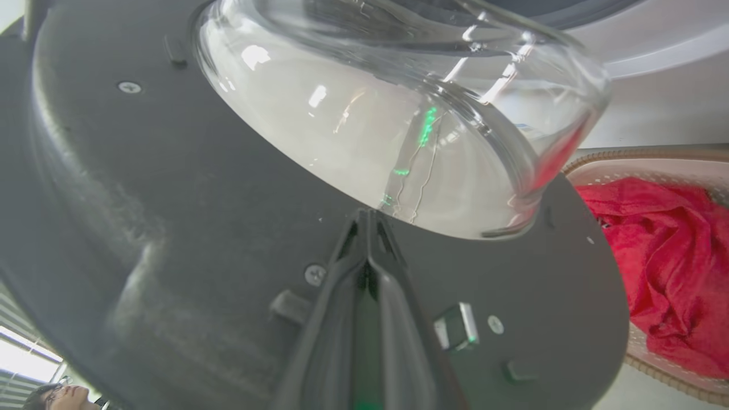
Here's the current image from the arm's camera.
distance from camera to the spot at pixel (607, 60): 0.311 m
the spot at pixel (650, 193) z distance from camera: 0.342 m
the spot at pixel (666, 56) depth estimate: 0.265 m
